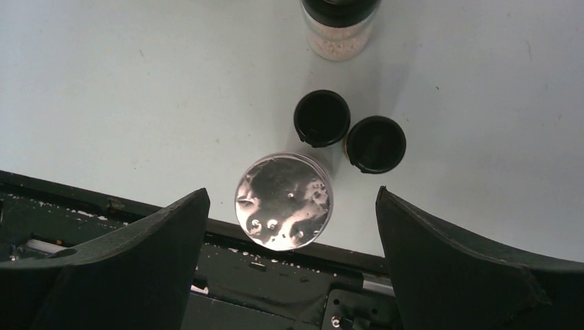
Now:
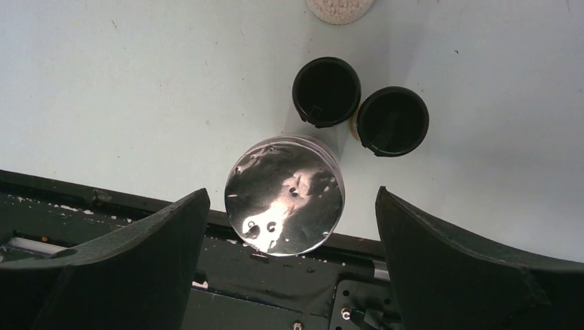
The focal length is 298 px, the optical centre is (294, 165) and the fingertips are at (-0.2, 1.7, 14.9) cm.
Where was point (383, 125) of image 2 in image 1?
[368, 147]
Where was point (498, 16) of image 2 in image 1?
[473, 60]
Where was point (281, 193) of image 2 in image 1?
[281, 197]
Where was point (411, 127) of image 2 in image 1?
[391, 149]
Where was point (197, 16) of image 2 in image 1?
[214, 49]
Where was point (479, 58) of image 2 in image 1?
[457, 94]
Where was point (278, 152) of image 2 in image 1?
[280, 164]
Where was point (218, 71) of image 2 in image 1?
[229, 96]
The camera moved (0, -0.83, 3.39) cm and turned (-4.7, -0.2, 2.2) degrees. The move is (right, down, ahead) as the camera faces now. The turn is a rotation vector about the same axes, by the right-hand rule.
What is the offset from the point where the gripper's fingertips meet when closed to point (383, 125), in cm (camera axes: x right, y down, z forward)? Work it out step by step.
In image 1: (368, 147)
Lens distortion: small
Corrected for the turn = (368, 147) rotated by (4.7, 0.2, -2.2) degrees = (369, 119)
Shift in x = 369 - 383 = -14 px
Pixels from centre = 369 - 294 = 75 px
Depth = (focal length * move right - pixels from centre * move ahead) / shift = (298 * 0 - 75 * 3.39) / (-14) = (0 - 254.25) / (-14) = -254.25 / (-14) = 18.2 cm
Right of the camera = (x - centre x) * depth / focal length = (383 - 294) * 18.2 / 298 = 5.4 cm
Down from the camera = (y - centre y) * depth / focal length = (125 - 165) * 18.2 / 298 = -2.4 cm
From the fingertips = (right, down, depth) - fingertips = (5.4, -2.4, 18.2) - (-0.2, 1.7, 14.9) = (5.6, -4.1, 3.3) cm
Would closing now pinch that exact spot? no
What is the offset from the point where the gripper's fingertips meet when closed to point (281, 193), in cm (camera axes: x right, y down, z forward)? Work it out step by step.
In image 1: (281, 197)
Lens distortion: small
Corrected for the turn = (281, 197) rotated by (4.7, 0.2, -2.2) degrees = (283, 173)
Shift in y = 173 - 193 = -20 px
Pixels from centre = 173 - 165 = 8 px
Depth = (focal length * move down - pixels from centre * move ahead) / shift = (298 * (-0.83) - 8 * 3.39) / (-20) = (-247.34 - 27.12) / (-20) = -274.46 / (-20) = 13.7 cm
Right of the camera = (x - centre x) * depth / focal length = (281 - 294) * 13.7 / 298 = -0.6 cm
Down from the camera = (y - centre y) * depth / focal length = (193 - 165) * 13.7 / 298 = 1.3 cm
From the fingertips = (right, down, depth) - fingertips = (-0.6, 1.3, 13.7) - (-0.2, 1.7, 14.9) = (-0.4, -0.4, -1.2) cm
Would closing now pinch that exact spot? maybe
